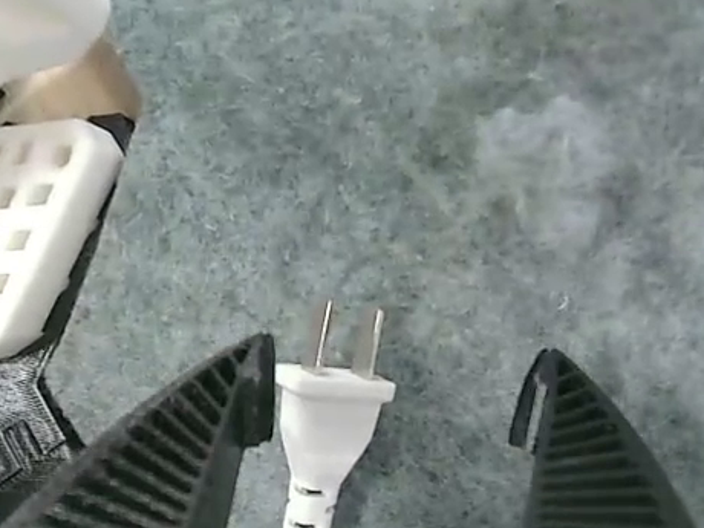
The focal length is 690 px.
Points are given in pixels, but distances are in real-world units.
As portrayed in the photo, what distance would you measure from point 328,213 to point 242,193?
2.0 centimetres

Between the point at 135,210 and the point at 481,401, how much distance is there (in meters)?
0.088

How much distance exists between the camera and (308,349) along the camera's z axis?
15.2 cm

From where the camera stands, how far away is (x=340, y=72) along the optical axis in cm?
15.4

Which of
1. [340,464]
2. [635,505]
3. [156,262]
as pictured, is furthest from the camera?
[156,262]

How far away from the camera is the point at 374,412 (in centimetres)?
13.9

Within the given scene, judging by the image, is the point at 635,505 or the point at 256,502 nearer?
the point at 635,505

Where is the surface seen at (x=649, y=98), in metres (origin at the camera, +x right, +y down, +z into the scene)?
(0.061, -0.034, 0.144)

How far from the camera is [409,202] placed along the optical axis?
0.150m

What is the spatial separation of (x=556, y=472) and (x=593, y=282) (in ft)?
0.188

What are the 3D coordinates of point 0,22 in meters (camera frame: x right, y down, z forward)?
(-0.066, -0.046, 0.128)

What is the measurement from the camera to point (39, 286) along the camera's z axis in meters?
0.150

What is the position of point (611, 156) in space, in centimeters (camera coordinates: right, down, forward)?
(5.4, -2.2, 14.5)

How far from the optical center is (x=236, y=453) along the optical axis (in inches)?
4.40

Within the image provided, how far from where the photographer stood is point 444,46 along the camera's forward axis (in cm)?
15.1

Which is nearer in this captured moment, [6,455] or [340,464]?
[340,464]

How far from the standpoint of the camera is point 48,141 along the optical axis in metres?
0.149

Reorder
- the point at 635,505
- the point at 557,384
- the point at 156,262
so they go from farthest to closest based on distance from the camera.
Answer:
1. the point at 156,262
2. the point at 557,384
3. the point at 635,505

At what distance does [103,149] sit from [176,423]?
2.98 inches

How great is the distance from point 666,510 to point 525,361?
0.183 ft

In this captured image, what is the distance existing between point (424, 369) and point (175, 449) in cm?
6.4

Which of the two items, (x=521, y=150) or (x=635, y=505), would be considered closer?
(x=635, y=505)

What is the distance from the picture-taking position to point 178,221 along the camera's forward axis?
15.7 centimetres
